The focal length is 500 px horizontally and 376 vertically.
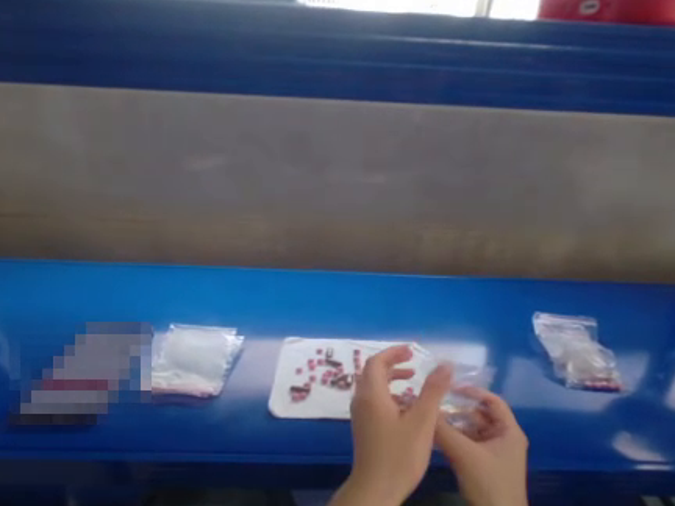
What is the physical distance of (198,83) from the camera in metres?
0.24

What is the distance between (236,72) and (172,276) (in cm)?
67.7

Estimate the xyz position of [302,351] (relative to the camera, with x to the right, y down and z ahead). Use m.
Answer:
(-0.036, 0.144, 0.562)

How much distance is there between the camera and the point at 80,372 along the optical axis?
1.716 feet

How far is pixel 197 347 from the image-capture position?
1.814ft

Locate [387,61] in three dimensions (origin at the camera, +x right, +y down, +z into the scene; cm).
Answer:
(2.4, -11.7, 22.1)

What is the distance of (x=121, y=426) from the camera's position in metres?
0.48

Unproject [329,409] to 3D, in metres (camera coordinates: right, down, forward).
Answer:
(-0.005, 0.194, 0.479)

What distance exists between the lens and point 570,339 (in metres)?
0.55

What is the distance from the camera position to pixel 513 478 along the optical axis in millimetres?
342

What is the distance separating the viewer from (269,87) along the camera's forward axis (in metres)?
0.23

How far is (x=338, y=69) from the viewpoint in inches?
8.91

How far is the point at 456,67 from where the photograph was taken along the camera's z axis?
0.22m
